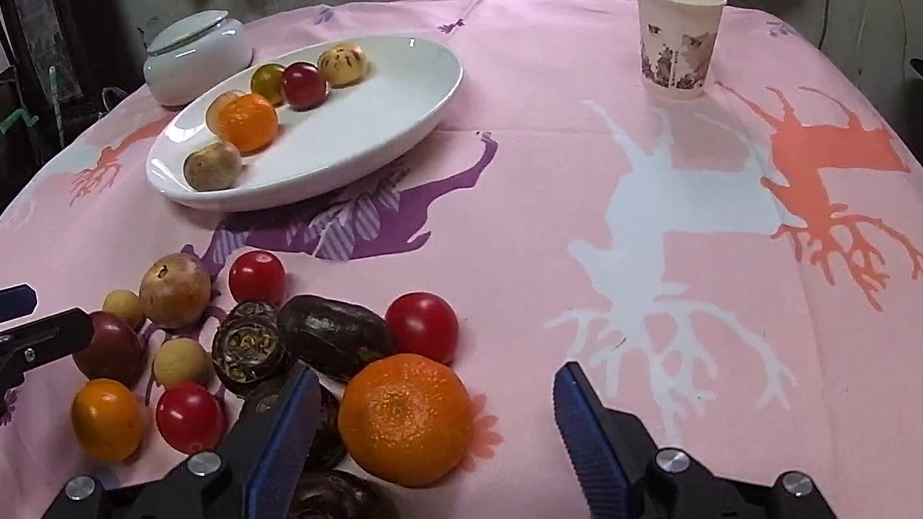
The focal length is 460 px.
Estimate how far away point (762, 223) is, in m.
0.198
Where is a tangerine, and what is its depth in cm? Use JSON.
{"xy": [406, 422], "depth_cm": 13.6}
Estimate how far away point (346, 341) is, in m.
0.157
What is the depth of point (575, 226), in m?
0.226
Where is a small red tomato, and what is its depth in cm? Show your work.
Location: (422, 322)
Edge pixels: (386, 316), (458, 333)
Apparent size = √((458 - 386)² + (333 - 316)²) = 74 px
Actual size ≈ 2.9 cm
Depth = focal length · actual size / apparent size = 460 · 2.9 / 74 = 18.0 cm
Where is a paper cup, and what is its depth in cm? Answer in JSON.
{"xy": [678, 14], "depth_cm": 25.1}
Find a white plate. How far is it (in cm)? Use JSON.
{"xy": [373, 121], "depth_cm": 32.8}
